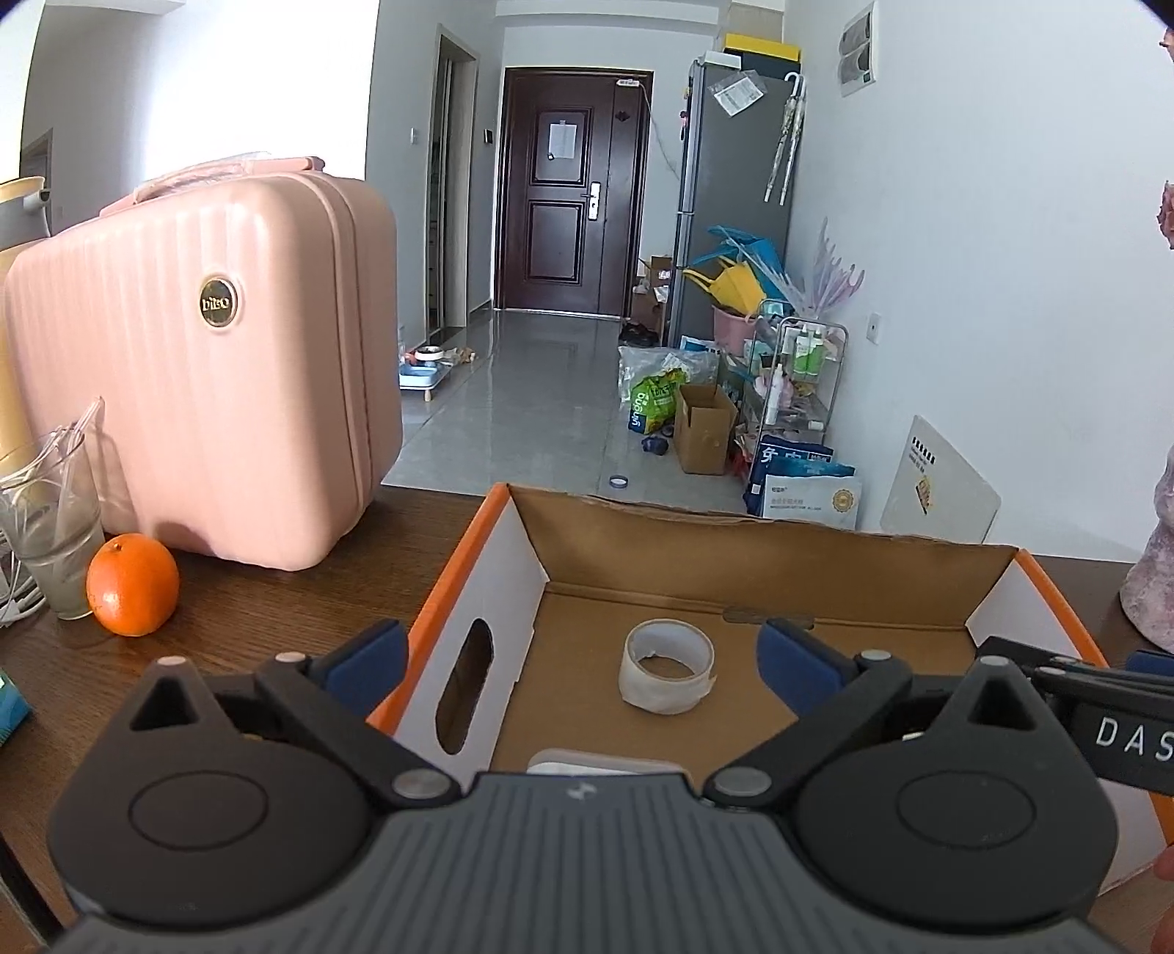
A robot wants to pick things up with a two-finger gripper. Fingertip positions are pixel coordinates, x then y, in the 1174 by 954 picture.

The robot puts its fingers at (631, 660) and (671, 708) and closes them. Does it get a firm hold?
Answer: No

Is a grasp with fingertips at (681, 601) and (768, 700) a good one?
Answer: No

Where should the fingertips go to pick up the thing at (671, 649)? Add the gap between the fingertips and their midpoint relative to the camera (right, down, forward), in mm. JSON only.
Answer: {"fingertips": [[601, 662], [732, 692]], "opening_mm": 68, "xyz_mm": [40, 94, 258]}

